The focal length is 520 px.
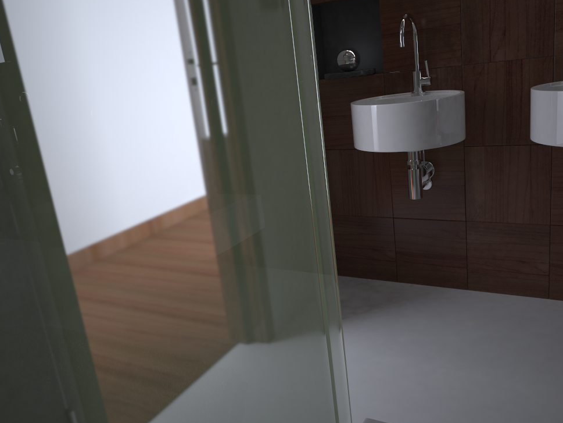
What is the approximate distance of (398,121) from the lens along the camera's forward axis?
176 centimetres

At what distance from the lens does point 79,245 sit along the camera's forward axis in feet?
1.27

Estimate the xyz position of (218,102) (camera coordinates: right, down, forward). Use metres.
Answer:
(-0.06, -0.11, 0.52)

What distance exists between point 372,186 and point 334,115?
36 cm

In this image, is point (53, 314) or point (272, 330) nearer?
point (53, 314)

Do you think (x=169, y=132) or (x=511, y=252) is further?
(x=511, y=252)

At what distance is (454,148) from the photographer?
2097 millimetres

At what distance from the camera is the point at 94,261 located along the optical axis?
400 mm

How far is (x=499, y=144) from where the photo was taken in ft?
6.58

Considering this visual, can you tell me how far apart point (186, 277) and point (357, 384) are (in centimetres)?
136

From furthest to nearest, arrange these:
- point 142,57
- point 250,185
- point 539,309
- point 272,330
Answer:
point 539,309
point 272,330
point 250,185
point 142,57

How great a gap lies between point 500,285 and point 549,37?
99cm

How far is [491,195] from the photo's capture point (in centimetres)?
208

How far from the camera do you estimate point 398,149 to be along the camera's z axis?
5.87 feet

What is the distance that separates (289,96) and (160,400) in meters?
0.38

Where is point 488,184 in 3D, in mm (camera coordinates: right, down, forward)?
(835, -110, 2071)

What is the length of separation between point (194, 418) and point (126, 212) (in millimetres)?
223

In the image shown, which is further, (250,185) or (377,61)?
(377,61)

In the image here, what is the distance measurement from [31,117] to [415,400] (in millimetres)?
1519

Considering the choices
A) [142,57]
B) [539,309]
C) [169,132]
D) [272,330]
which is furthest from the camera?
[539,309]

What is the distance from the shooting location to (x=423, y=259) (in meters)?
2.31

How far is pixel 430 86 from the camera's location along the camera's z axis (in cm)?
207

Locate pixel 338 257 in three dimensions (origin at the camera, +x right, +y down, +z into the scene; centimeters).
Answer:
(28, 23, 254)
